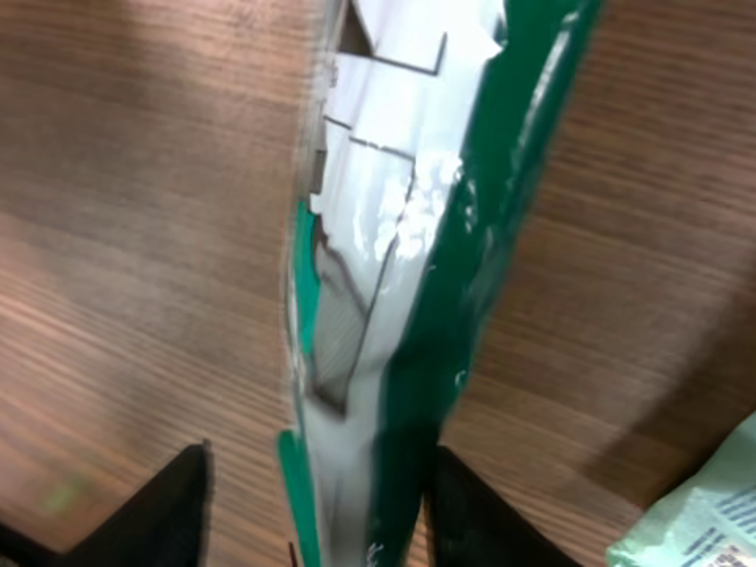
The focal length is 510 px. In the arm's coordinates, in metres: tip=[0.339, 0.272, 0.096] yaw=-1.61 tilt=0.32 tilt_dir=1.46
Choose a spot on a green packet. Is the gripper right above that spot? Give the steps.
Green packet: at (741, 518)
Going straight down, the gripper lands at: (412, 269)
Error right in the image ≈ 0.108 m
Error up in the image ≈ -0.056 m
Image right, in the arm's axes = (cos(yaw), sin(yaw)) = (cos(-1.61), sin(-1.61)) = (-0.039, -0.999)
Image up, in the arm's axes = (-sin(yaw), cos(yaw)) = (0.999, -0.039)
Move = error right · image right + error up · image up = 0.108 · (-0.039, -0.999) + (-0.056) · (0.999, -0.039) = (-0.060, -0.106) m
Goal = tip + move = (0.339, 0.272) + (-0.060, -0.106) = (0.279, 0.166) m
Distance to move = √((-0.060)² + (-0.106)²) = 0.122 m
Lined up (within 0.02 m)? 0.122 ≥ 0.02, so no
